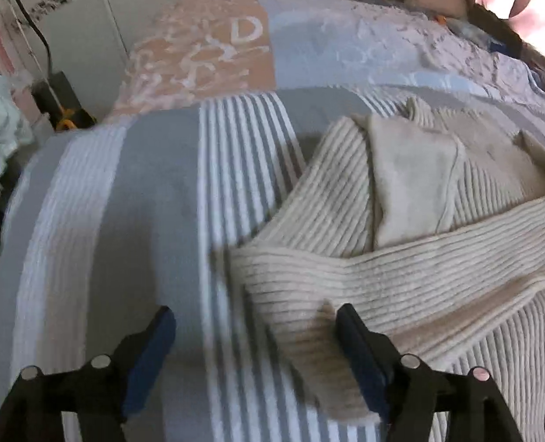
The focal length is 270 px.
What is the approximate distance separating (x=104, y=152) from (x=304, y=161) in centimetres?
21.2

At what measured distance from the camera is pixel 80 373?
57mm

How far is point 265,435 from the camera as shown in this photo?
0.109 m

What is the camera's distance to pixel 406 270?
146 millimetres

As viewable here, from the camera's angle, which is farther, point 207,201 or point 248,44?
point 248,44

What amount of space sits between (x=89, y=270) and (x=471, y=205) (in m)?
0.299

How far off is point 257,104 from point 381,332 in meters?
0.244

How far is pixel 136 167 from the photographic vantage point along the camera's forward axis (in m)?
0.227

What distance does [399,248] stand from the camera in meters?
0.152

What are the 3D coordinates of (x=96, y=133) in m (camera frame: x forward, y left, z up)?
(0.272, 0.218, 0.113)

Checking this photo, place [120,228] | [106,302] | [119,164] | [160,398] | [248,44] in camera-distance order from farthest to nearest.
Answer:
[248,44] → [119,164] → [120,228] → [106,302] → [160,398]

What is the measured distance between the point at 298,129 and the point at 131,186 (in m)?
0.160

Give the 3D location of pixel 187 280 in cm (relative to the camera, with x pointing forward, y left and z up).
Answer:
(16.3, 5.4, -3.8)

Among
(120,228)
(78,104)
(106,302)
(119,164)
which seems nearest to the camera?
(106,302)

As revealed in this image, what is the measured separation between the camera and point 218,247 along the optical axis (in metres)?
0.176

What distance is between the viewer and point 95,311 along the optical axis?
0.149 meters

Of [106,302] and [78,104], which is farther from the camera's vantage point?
[78,104]

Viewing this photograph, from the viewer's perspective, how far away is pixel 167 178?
0.215 metres

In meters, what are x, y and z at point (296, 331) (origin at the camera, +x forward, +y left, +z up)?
(0.123, -0.012, -0.054)

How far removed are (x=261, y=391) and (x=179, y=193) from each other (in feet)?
0.511

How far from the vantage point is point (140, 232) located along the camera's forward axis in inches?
7.28

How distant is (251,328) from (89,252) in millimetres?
142

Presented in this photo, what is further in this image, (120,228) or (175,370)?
(120,228)
